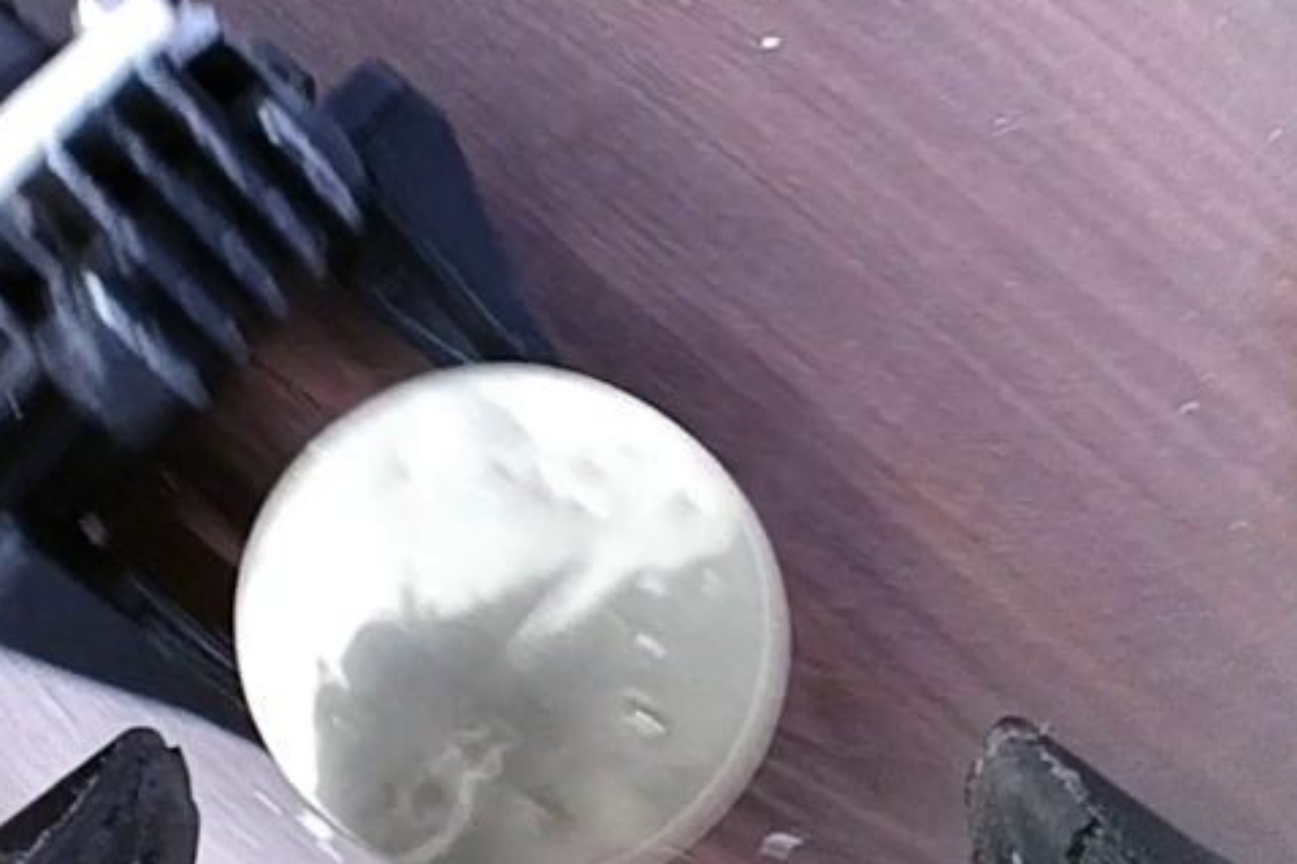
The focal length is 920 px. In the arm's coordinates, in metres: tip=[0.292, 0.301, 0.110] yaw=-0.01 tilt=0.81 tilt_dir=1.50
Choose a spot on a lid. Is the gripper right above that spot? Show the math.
Lid: pixel (510, 616)
Spot straight below the gripper: (562, 763)
Gap right in the image ≈ -0.007 m
Gap up in the image ≈ 0.023 m
Image right, in the arm's axes = (cos(yaw), sin(yaw)) = (cos(-0.01), sin(-0.01)) = (1.000, -0.010)
Image up, in the arm's axes = (-sin(yaw), cos(yaw)) = (0.010, 1.000)
Move = gap right × image right + gap up × image up = -0.007 × (1.000, -0.010) + 0.023 × (0.010, 1.000) = (-0.007, 0.023) m
New position = tip + move = (0.292, 0.301) + (-0.007, 0.023) = (0.285, 0.324) m
Distance to move = √((-0.007)² + 0.023²) = 0.024 m
Lined up (within 0.02 m)? 0.024 ≥ 0.02, so no
